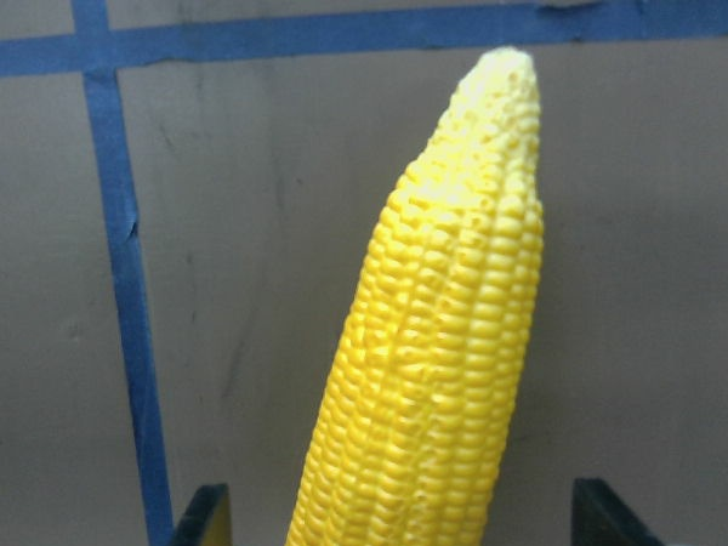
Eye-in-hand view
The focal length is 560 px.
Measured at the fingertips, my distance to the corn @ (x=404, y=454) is 3.8 cm.
